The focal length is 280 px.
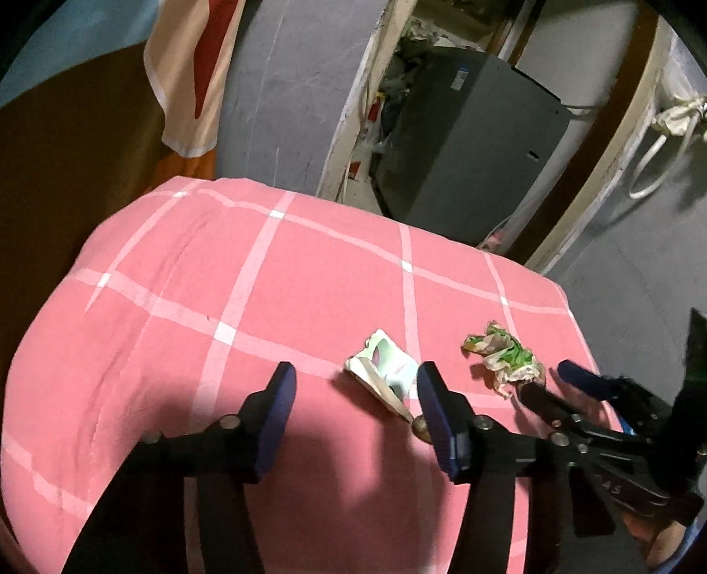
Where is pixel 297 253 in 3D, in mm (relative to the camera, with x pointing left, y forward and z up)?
(35, 174, 21)

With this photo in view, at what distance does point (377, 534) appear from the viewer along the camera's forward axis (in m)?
0.083

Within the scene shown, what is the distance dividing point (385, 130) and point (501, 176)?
0.677 meters

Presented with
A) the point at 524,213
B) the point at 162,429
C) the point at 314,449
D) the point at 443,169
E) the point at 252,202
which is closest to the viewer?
the point at 162,429

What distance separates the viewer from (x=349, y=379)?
136mm

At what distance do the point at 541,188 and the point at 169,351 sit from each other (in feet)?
4.169

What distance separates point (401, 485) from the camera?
0.105 m

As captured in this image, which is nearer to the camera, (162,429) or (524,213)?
(162,429)

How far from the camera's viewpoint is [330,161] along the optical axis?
521 mm

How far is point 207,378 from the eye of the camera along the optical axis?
10.3cm

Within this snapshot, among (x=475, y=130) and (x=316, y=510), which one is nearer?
(x=316, y=510)

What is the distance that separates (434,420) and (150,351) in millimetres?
119

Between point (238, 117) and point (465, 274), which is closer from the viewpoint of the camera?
point (465, 274)

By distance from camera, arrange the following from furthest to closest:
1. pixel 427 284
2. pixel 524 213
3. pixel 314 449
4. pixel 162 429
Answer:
1. pixel 524 213
2. pixel 427 284
3. pixel 314 449
4. pixel 162 429

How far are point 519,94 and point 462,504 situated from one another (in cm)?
109.1

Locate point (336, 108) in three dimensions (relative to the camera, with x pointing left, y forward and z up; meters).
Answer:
(0.031, 0.436, 0.331)

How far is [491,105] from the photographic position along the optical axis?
0.701 metres

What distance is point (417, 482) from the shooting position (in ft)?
0.353

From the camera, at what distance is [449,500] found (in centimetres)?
10.3

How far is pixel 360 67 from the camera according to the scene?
0.378 m

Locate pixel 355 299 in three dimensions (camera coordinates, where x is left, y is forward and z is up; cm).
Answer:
(-0.2, 17.2, -0.8)

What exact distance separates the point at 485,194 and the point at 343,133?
74.7 centimetres

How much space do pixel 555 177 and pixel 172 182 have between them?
1.221 meters
